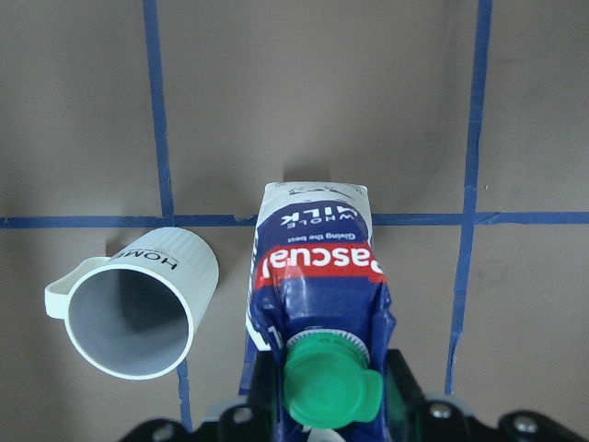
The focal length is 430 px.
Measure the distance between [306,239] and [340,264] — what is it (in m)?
0.019

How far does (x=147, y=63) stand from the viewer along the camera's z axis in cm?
32.2

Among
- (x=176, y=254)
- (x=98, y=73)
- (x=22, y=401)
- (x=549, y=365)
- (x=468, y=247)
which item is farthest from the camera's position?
(x=22, y=401)

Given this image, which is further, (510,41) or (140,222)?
(140,222)

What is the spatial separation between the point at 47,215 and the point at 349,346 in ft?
1.035

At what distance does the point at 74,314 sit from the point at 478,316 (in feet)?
1.037

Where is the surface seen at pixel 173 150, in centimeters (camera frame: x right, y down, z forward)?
(-10.1, -5.4, 33.9)

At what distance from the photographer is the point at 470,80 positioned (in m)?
0.318

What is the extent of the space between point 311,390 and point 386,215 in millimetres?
224

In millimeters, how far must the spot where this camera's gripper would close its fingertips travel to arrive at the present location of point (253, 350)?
32

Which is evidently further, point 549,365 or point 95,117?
point 549,365

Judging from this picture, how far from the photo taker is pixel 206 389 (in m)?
0.397

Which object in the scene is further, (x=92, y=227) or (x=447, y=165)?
(x=92, y=227)

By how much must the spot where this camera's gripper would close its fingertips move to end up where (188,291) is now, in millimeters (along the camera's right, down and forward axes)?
(-84, -12, 120)

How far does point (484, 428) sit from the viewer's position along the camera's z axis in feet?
0.369

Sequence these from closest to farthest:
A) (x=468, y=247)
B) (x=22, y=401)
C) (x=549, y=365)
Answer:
(x=468, y=247) < (x=549, y=365) < (x=22, y=401)

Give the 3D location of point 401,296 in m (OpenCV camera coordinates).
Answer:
(0.087, 0.068, 0.365)

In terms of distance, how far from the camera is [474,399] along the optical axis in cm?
38.9

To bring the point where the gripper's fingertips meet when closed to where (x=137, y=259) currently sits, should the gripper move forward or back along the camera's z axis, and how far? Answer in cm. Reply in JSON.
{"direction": "forward", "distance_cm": 11.6}

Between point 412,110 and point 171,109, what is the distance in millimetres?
186

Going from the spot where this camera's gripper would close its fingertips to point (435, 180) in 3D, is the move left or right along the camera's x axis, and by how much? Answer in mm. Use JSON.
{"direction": "right", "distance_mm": 97}

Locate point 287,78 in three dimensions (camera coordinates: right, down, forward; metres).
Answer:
(-0.009, -0.106, 0.322)

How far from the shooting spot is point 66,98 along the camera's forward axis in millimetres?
331

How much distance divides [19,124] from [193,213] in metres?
0.153

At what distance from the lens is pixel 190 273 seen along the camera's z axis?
0.296 m

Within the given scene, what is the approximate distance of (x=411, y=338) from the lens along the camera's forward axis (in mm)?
375

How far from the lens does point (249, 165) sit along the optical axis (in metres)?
0.340
